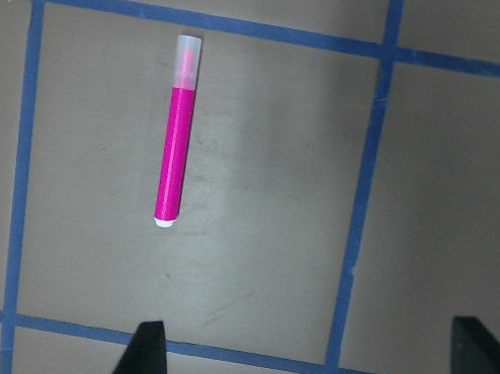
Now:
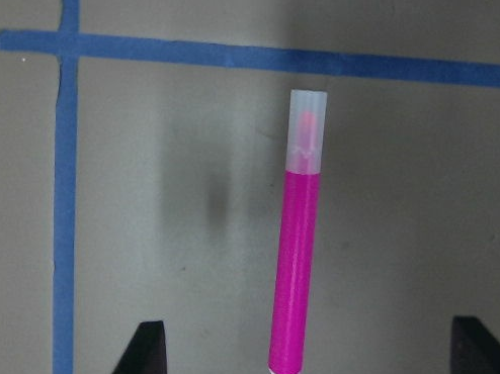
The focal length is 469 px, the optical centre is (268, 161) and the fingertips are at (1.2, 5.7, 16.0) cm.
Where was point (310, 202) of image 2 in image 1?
[187, 107]
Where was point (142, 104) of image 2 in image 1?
[84, 38]
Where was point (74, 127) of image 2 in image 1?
[38, 49]
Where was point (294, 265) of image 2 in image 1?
[173, 146]
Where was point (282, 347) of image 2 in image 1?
[163, 197]
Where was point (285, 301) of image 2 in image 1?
[167, 170]
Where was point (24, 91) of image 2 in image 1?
[8, 22]
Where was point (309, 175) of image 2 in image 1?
[186, 89]
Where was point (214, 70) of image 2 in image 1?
[132, 19]
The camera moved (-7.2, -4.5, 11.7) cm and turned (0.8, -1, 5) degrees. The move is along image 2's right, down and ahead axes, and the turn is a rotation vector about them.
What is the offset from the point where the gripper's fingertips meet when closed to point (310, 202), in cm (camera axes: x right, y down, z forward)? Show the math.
Match in image 1: (187, 107)
Lens distortion: small
Without the rotation = (187, 107) rotated by (-0.8, 1, -5) degrees = (191, 121)
Shift in x = 191 − 310 = -119 px
Pixels from centre = 191 − 268 = -77 px
Depth = (focal length × move right − pixels from centre × move ahead) / shift = (469 × (-7.2) − (-77) × 11.7) / (-119) = (-3376.8 − (-900.9)) / (-119) = -2475.9 / (-119) = 20.8 cm
Right of the camera = (x − centre x) × depth / focal length = (310 − 268) × 20.8 / 469 = 1.9 cm
Down from the camera = (y − centre y) × depth / focal length = (202 − 161) × 20.8 / 469 = 1.8 cm
From the fingertips = (right, down, depth) − fingertips = (1.9, 1.8, 20.8) − (1.2, 5.7, 16.0) = (0.7, -3.9, 4.8) cm
Would the fingertips close on that exact spot? no
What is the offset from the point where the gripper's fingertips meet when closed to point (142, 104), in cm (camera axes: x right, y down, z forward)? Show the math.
Match in image 1: (84, 38)
Lens distortion: small
Without the rotation = (84, 38) rotated by (-0.8, 1, -5) degrees = (84, 62)
Shift in x = 84 − 142 = -58 px
Pixels from centre = 84 − 268 = -184 px
Depth = (focal length × move right − pixels from centre × move ahead) / shift = (469 × (-7.2) − (-184) × 11.7) / (-58) = (-3376.8 − (-2152.8)) / (-58) = -1224 / (-58) = 21.1 cm
Right of the camera = (x − centre x) × depth / focal length = (142 − 268) × 21.1 / 469 = -5.7 cm
Down from the camera = (y − centre y) × depth / focal length = (104 − 161) × 21.1 / 469 = -2.6 cm
From the fingertips = (right, down, depth) − fingertips = (-5.7, -2.6, 21.1) − (1.2, 5.7, 16.0) = (-6.9, -8.3, 5.1) cm
Would the fingertips close on that exact spot? no
